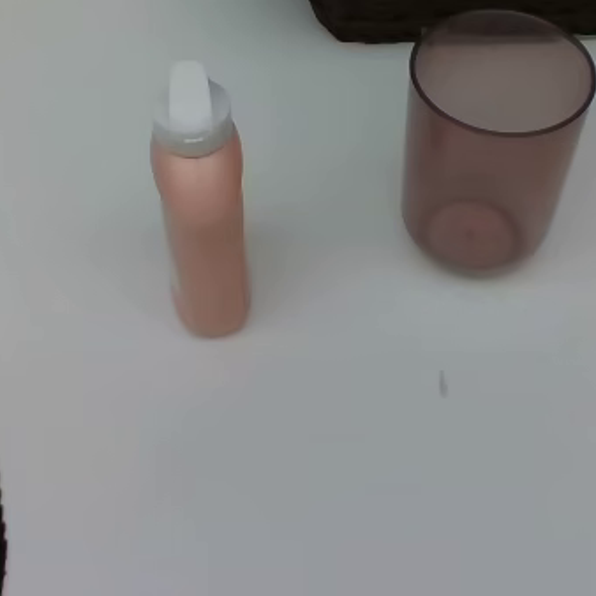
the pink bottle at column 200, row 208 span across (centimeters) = 3
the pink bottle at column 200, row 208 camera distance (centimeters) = 38
